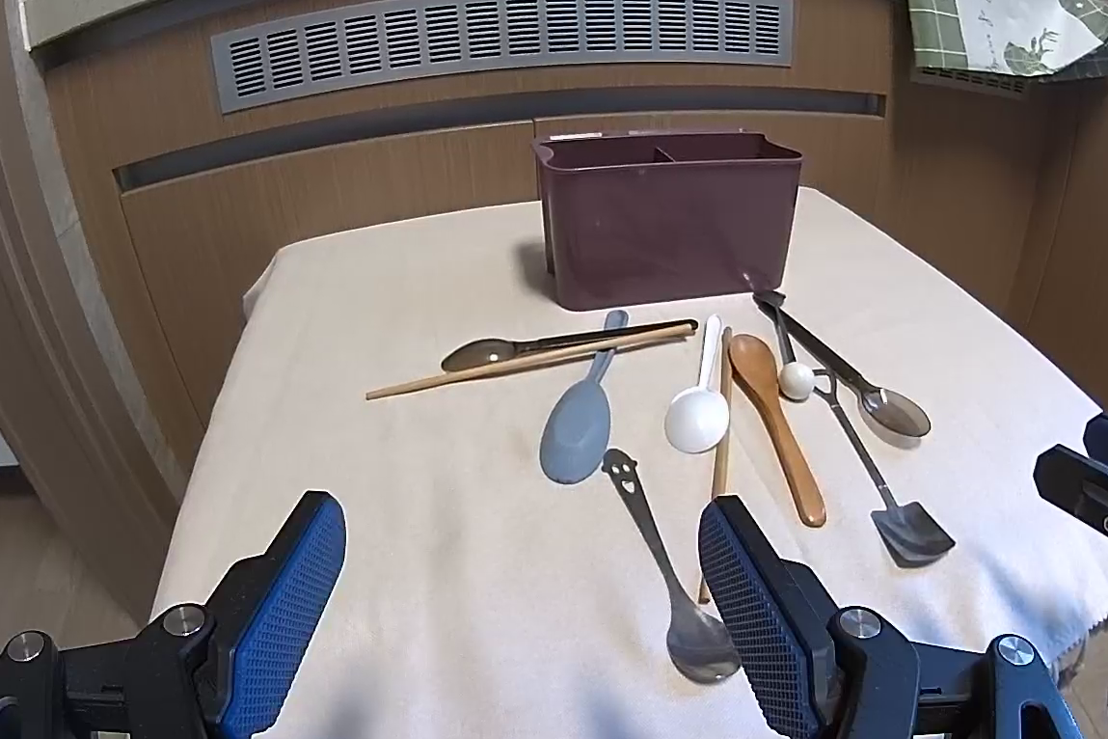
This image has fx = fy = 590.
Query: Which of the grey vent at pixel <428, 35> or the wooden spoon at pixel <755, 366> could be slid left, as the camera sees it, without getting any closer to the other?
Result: the grey vent
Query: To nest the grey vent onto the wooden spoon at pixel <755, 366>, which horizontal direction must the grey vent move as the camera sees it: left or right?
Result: right
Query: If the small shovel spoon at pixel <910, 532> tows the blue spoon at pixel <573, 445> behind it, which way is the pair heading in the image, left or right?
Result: right
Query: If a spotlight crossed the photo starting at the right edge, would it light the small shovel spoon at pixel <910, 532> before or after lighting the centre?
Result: before
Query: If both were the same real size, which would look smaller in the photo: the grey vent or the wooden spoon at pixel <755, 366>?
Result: the grey vent
